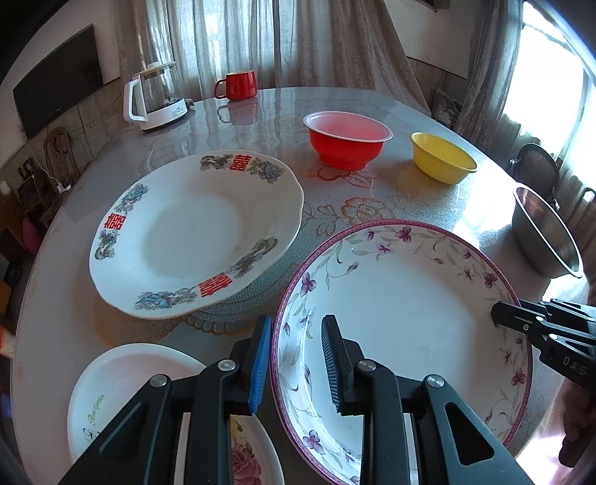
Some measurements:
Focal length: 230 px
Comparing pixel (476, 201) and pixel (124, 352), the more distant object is pixel (476, 201).
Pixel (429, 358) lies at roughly 0.129 m from the camera.
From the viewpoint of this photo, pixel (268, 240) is 0.157 m away.
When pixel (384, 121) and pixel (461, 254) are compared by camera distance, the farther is pixel (384, 121).
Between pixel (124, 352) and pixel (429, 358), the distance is 0.201 m.
